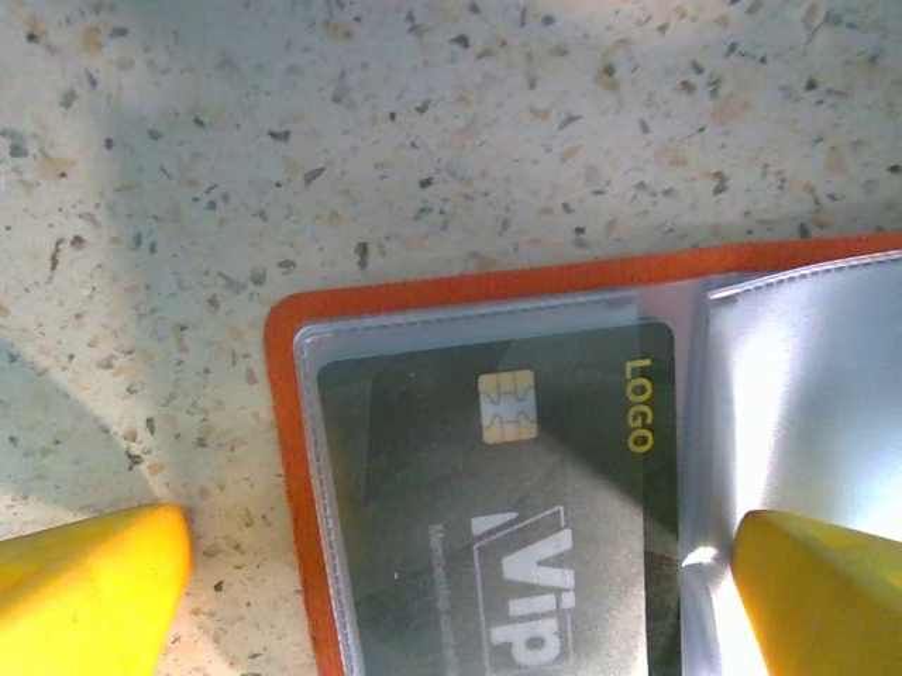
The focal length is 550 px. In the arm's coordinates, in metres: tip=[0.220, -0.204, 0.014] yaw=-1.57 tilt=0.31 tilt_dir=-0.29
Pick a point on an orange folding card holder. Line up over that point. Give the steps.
Orange folding card holder: pixel (771, 257)
Going straight down, the gripper lands at: (458, 536)
Offset right in the picture ≈ 0.053 m
Offset up in the picture ≈ 0.048 m
Picture right, in the arm's axes = (cos(yaw), sin(yaw)) = (cos(-1.57), sin(-1.57)) = (0.001, -1.000)
Picture up, in the arm's axes = (-sin(yaw), cos(yaw)) = (1.000, 0.001)
Move = offset right × picture right + offset up × picture up = 0.053 × (0.001, -1.000) + 0.048 × (1.000, 0.001) = (0.048, -0.053) m
Goal = tip + move = (0.220, -0.204) + (0.048, -0.053) = (0.268, -0.257) m
Length of the move = √(0.048² + (-0.053)²) = 0.072 m
Lined up to begin with (within 0.02 m)? 0.072 ≥ 0.02, so no
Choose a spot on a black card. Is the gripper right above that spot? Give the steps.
Black card: pixel (505, 468)
Going straight down, the gripper lands at: (458, 536)
Offset right in the picture ≈ 0.008 m
Offset up in the picture ≈ 0.013 m
Picture right, in the arm's axes = (cos(yaw), sin(yaw)) = (cos(-1.57), sin(-1.57)) = (0.001, -1.000)
Picture up, in the arm's axes = (-sin(yaw), cos(yaw)) = (1.000, 0.001)
Move = offset right × picture right + offset up × picture up = 0.008 × (0.001, -1.000) + 0.013 × (1.000, 0.001) = (0.013, -0.008) m
Goal = tip + move = (0.220, -0.204) + (0.013, -0.008) = (0.233, -0.212) m
Length of the move = √(0.013² + (-0.008)²) = 0.015 m
Lined up (within 0.02 m)? 0.015 < 0.02, so yes
